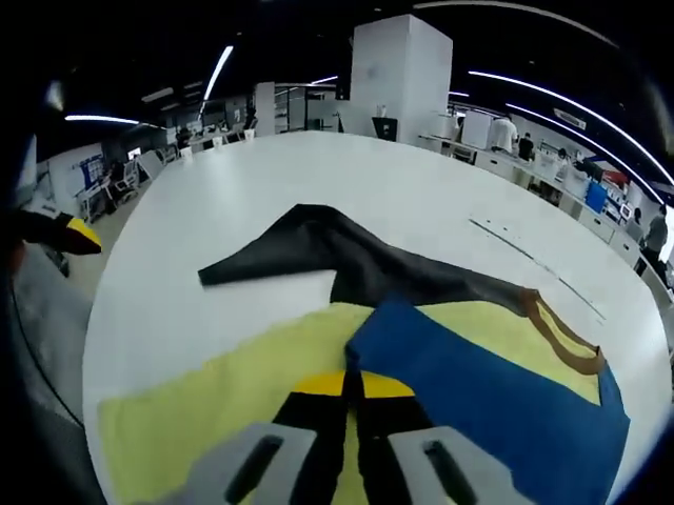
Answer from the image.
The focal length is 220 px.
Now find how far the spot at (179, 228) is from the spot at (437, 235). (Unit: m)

Around 0.397 m, point to point.

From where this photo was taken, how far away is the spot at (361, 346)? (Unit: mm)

Its depth is about 142 mm.

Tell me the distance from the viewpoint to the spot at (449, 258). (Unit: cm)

23.8 cm, roughly.

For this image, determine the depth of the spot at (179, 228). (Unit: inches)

Close to 11.1 in.

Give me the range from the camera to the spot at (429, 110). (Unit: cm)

Maybe 223.6 cm.

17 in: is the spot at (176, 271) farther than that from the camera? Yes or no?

no

